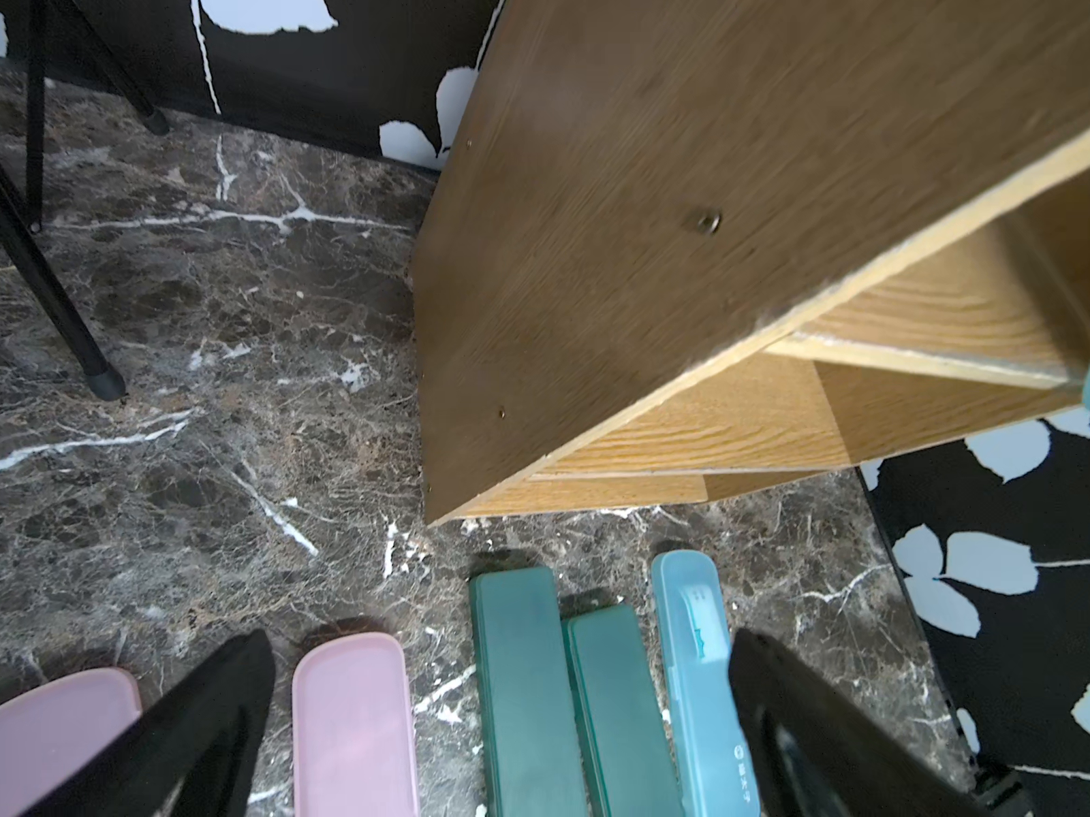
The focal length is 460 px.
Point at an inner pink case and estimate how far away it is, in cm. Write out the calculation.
Position in the image: (355, 744)
Opposite edges: (293, 726), (412, 724)
Apparent size = √((412 - 293)² + (726 - 724)²) = 119 px
Physical size ≈ 7.5 cm
Distance = focal length · physical size / apparent size = 460 · 7.5 / 119 = 29.0 cm
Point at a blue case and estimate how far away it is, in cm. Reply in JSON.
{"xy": [714, 761], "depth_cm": 39.0}
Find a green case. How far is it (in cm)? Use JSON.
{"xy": [618, 716], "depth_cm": 36.5}
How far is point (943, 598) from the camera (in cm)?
64.1
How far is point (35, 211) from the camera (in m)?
0.327
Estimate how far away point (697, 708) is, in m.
0.404
